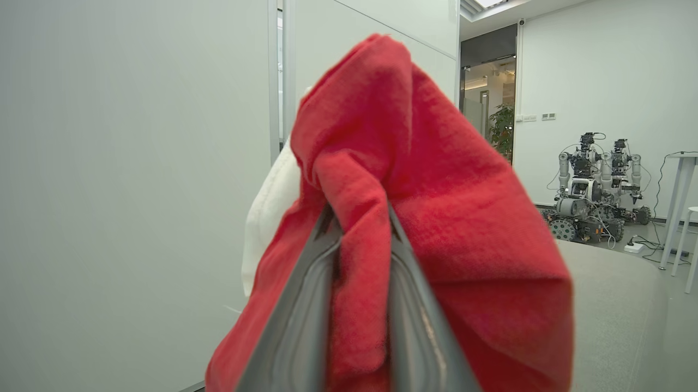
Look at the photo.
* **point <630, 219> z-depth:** 277.7 centimeters
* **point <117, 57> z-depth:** 54.4 centimeters
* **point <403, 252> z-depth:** 7.2 centimeters
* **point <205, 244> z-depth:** 69.8 centimeters
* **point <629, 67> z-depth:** 289.4 centimeters
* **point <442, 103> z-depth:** 9.5 centimeters
